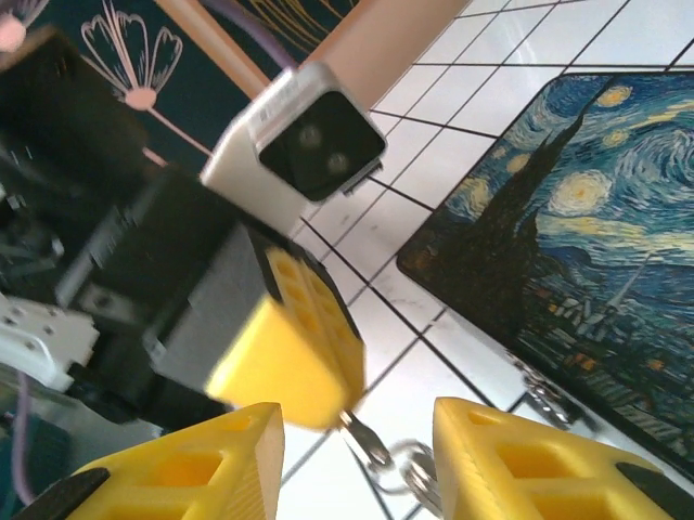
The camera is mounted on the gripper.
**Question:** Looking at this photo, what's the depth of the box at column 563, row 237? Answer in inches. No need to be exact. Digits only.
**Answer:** 9

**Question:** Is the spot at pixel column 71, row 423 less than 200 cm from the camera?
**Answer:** Yes.

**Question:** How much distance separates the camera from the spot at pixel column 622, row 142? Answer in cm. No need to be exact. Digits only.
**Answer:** 23

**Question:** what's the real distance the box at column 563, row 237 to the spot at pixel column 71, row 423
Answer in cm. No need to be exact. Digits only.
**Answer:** 82

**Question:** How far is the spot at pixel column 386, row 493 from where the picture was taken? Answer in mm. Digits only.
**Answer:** 293

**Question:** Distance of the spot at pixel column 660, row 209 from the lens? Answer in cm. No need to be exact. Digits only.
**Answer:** 19

